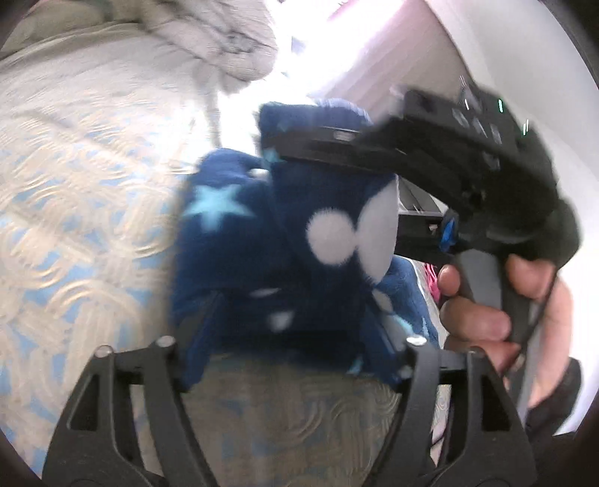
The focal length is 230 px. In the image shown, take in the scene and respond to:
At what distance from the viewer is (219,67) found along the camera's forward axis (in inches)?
22.67

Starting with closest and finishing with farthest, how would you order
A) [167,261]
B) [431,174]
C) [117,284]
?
[431,174], [117,284], [167,261]

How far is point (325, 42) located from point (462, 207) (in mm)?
2594

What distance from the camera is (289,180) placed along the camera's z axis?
9.5cm

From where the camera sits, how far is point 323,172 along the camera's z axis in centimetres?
9.0

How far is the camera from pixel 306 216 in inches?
3.72

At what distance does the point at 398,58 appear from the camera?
1.69 metres

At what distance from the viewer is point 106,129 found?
0.22 m

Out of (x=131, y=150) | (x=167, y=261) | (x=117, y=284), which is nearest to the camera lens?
(x=117, y=284)

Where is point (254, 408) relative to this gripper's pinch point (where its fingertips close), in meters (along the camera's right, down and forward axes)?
(-0.027, 0.095, 0.009)

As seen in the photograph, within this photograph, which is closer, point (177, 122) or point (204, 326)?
point (204, 326)

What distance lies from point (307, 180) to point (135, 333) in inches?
5.78

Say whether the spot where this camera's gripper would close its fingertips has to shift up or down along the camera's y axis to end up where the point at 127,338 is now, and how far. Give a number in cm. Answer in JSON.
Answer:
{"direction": "down", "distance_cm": 3.2}

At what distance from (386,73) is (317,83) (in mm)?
790

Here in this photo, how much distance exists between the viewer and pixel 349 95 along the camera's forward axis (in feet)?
6.73

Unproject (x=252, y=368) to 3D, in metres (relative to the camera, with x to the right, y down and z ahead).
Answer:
(-0.030, 0.103, 0.161)

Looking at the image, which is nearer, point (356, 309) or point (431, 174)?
point (431, 174)

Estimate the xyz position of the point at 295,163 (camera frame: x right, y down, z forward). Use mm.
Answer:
(2, -31, 92)

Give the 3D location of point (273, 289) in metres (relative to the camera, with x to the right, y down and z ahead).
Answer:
(-0.008, 0.026, 0.114)

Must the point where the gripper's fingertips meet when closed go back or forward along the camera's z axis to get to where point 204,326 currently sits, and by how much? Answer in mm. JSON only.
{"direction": "back", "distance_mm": 52}

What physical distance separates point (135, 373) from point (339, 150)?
0.11 m

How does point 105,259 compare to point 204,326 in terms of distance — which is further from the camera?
point 105,259

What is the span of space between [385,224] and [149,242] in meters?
0.19

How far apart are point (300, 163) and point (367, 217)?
0.116 ft

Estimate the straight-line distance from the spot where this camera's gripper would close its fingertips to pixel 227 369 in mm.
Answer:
81

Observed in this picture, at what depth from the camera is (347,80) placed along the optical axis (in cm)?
190.9

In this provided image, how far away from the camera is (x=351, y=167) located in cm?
8.3
